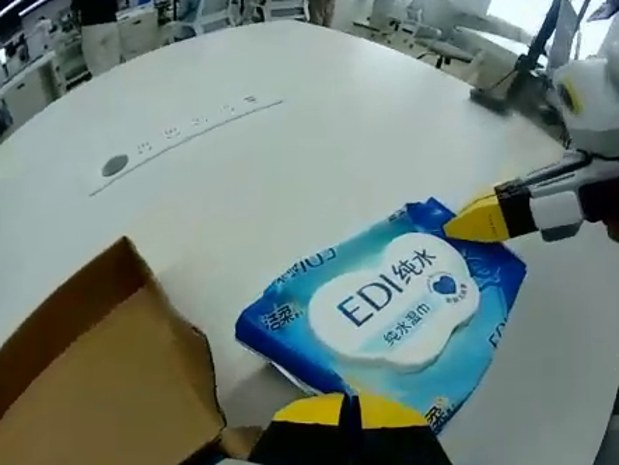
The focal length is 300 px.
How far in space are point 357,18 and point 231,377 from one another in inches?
168.88

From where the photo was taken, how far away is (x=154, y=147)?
32.9 cm

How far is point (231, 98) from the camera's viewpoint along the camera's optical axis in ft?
1.34

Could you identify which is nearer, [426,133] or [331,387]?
[331,387]

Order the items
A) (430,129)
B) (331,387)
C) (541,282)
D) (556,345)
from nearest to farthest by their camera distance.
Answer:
(331,387) < (556,345) < (541,282) < (430,129)

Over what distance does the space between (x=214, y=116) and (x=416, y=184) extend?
0.914 feet

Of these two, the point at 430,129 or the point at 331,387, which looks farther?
the point at 430,129

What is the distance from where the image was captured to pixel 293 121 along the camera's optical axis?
36.5cm

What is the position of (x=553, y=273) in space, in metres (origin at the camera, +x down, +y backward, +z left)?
(0.039, -0.230, -0.255)

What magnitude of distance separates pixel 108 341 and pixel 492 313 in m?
0.25

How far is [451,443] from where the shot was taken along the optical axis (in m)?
0.14

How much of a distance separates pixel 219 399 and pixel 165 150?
28.9 centimetres

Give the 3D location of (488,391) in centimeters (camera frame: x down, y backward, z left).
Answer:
(11.6, -16.3, -12.8)

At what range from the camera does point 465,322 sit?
0.468 ft

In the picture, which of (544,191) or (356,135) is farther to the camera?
(356,135)

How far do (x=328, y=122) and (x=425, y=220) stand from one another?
224 mm

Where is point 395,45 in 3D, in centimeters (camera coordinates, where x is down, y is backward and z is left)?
(-238.4, -306.2, -97.5)

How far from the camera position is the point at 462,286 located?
6.22 inches

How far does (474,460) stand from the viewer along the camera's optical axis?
132 mm

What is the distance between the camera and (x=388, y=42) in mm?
3135

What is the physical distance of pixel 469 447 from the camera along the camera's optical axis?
5.44 inches

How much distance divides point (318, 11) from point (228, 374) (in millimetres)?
3431

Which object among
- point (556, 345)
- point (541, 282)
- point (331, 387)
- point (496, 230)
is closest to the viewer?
point (331, 387)
